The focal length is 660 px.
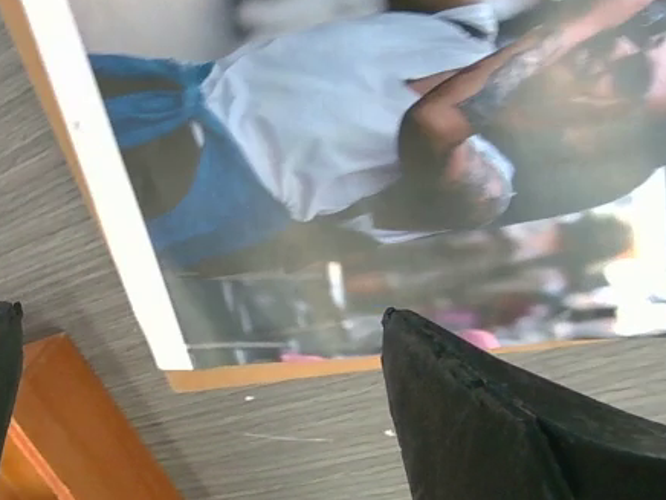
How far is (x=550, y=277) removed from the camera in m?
0.221

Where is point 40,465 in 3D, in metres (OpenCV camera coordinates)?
(-0.109, 0.081, 0.232)

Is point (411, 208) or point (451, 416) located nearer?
point (451, 416)

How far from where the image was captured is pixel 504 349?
23.5 cm

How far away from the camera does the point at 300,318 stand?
24.0cm

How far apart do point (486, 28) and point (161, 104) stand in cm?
10.0

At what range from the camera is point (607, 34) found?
0.186m

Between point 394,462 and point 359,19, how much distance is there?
0.171 meters

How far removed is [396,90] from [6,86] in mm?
135

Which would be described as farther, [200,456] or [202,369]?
[200,456]

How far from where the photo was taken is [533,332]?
0.231 meters

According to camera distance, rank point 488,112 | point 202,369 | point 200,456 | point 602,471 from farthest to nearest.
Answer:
point 200,456, point 202,369, point 488,112, point 602,471

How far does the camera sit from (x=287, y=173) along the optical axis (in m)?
0.215

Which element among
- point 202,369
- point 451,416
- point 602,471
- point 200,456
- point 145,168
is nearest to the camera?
point 602,471

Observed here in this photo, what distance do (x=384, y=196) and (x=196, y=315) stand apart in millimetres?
84

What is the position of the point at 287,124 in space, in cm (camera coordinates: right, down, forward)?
(-1.5, -3.9, 20.8)

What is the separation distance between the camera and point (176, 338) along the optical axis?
9.87 inches

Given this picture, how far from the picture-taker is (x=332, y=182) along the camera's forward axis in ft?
0.706

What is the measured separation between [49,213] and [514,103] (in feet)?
0.544

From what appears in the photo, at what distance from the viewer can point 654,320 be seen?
0.732ft

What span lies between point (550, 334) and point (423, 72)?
0.096 metres

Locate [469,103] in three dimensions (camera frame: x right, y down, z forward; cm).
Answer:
(3.8, -4.2, 19.9)

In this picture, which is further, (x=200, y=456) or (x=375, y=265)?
(x=200, y=456)
